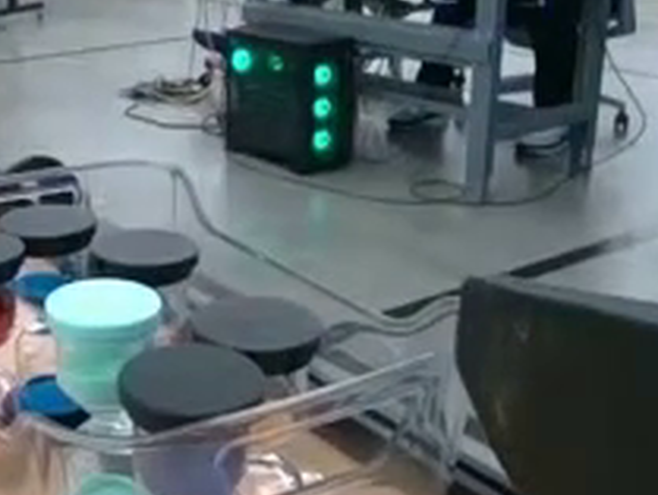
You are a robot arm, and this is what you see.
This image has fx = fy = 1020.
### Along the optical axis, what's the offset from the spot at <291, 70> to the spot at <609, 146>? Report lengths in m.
0.59

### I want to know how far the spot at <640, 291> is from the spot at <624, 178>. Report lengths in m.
1.03

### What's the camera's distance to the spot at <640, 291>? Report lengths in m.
2.96

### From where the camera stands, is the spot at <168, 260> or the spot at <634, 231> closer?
spot at <168, 260>

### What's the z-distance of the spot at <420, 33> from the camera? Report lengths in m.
3.44

